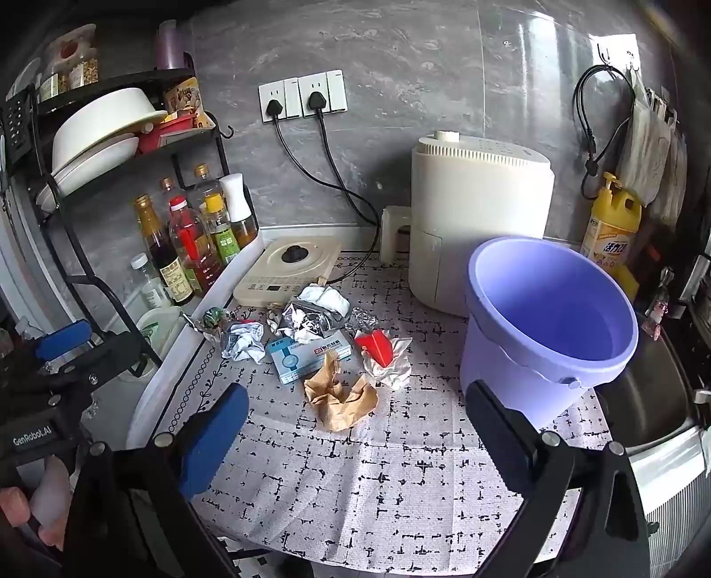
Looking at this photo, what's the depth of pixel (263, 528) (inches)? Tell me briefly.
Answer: The z-distance from the camera to pixel (263, 528) is 8.0in.
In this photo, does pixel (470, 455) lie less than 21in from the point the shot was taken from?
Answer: yep
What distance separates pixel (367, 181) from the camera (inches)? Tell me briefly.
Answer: Pixel (367, 181) sits 20.3in from the camera.
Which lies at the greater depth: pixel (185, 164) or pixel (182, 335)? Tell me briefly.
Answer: Depth comparison of pixel (185, 164) and pixel (182, 335): the farther is pixel (185, 164).
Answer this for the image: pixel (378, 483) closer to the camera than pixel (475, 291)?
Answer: nope
